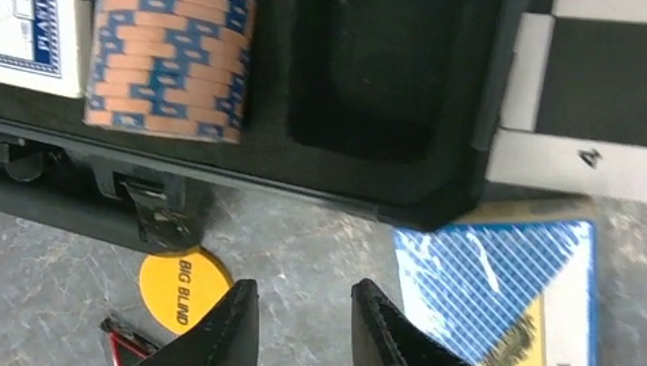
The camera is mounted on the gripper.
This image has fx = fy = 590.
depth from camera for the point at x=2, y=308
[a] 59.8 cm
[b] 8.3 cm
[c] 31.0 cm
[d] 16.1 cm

[c] 31.0 cm

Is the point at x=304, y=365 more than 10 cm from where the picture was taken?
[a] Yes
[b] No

[a] Yes

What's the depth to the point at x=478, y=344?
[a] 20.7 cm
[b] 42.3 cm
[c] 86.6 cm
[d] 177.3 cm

[a] 20.7 cm

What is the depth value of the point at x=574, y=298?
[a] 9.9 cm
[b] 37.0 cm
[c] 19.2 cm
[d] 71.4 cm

[c] 19.2 cm

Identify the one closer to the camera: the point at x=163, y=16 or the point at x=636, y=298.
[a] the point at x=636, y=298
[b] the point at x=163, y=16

[b] the point at x=163, y=16

